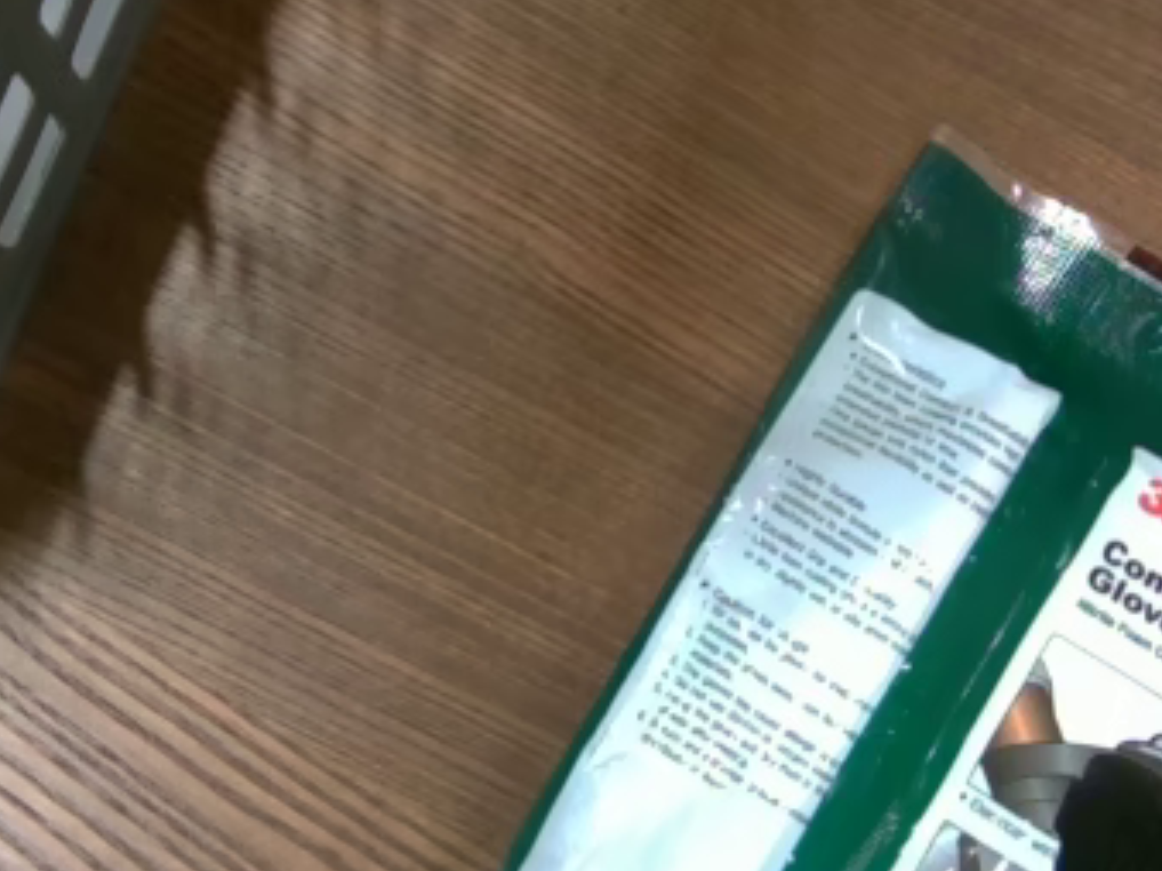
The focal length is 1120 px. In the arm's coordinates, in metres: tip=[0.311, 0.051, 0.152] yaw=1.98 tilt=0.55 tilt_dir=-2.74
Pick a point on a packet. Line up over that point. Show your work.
Packet: at (1026, 567)
Where the gripper would land: (484, 640)
Offset right in the picture ≈ 0.119 m
Offset up in the picture ≈ 0.018 m
Picture right, in the arm's axes = (cos(yaw), sin(yaw)) = (cos(1.98), sin(1.98)) = (-0.398, 0.917)
Picture up, in the arm's axes = (-sin(yaw), cos(yaw)) = (-0.917, -0.398)
Move = offset right · picture right + offset up · picture up = 0.119 · (-0.398, 0.917) + 0.018 · (-0.917, -0.398) = (-0.064, 0.102) m
Goal = tip + move = (0.311, 0.051) + (-0.064, 0.102) = (0.247, 0.153) m
Distance to move = √((-0.064)² + 0.102²) = 0.120 m
Lined up before the move (within 0.02 m)? 0.120 ≥ 0.02, so no
